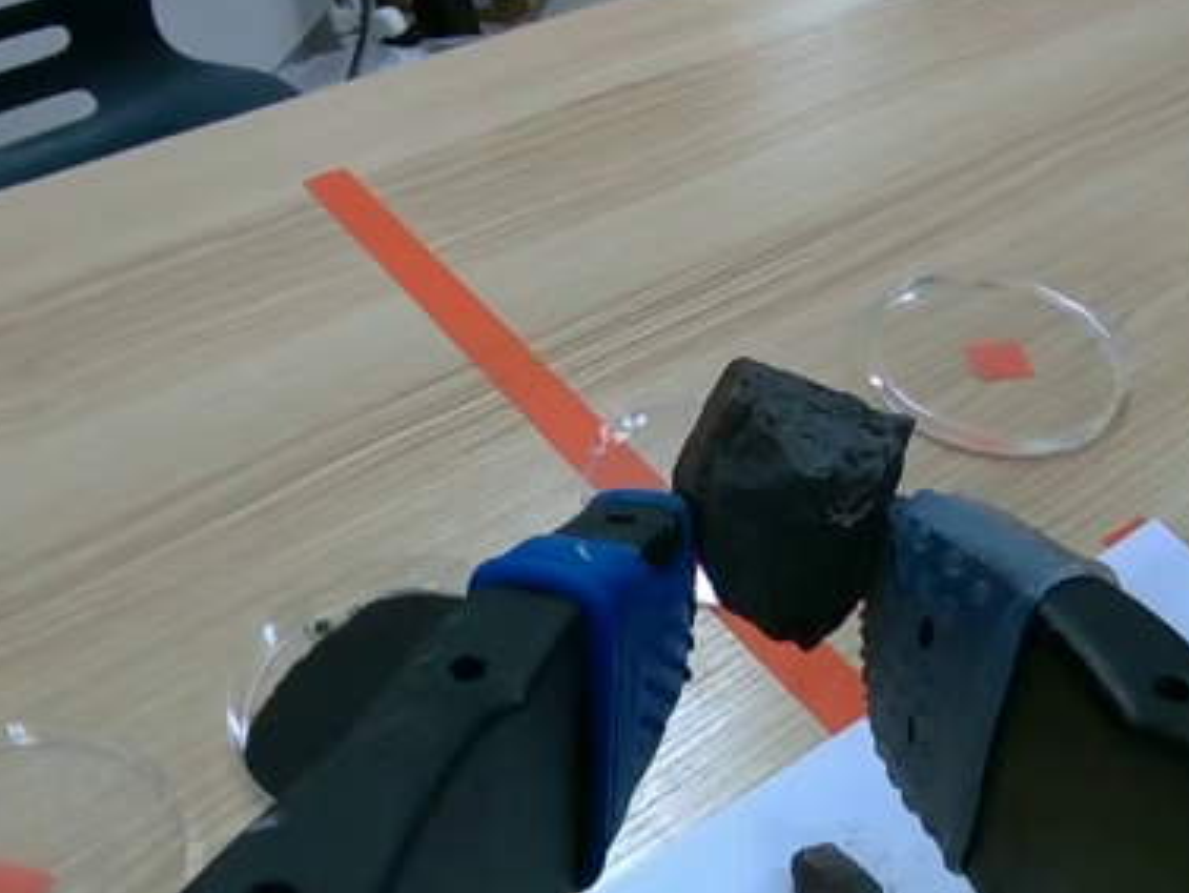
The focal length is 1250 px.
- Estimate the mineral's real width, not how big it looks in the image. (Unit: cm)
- approximately 2.8 cm
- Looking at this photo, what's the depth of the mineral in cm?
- approximately 14.0 cm
